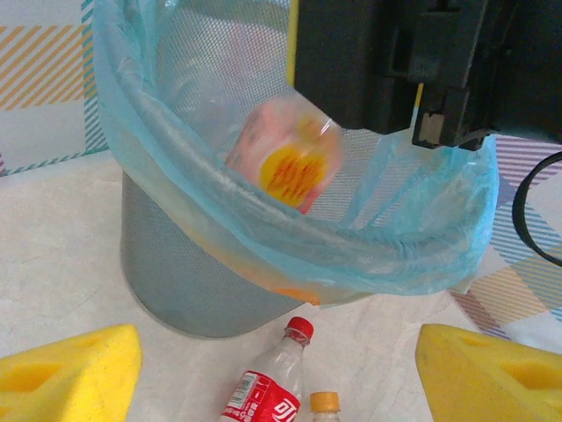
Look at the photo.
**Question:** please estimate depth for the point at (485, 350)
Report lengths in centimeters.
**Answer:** 7.3

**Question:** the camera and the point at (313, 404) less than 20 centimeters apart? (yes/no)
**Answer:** no

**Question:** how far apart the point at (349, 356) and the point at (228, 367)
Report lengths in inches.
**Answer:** 6.3

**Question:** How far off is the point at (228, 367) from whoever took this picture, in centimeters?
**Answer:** 37.1

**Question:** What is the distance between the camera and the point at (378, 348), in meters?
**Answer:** 0.463

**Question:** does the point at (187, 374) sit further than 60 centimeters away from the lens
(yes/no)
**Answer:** no

